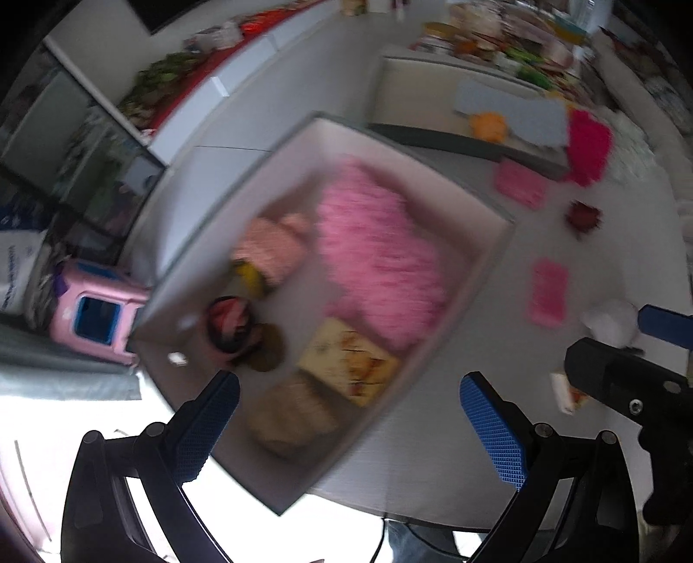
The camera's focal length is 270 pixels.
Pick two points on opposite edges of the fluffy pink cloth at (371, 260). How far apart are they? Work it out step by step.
True span ≈ 8.3 cm
Endpoints: (336, 283), (416, 231)
Span in pixels = √((416 − 336)² + (283 − 231)²) = 95 px
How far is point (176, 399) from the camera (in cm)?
17.1
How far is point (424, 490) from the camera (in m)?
0.207
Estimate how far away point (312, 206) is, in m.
0.286
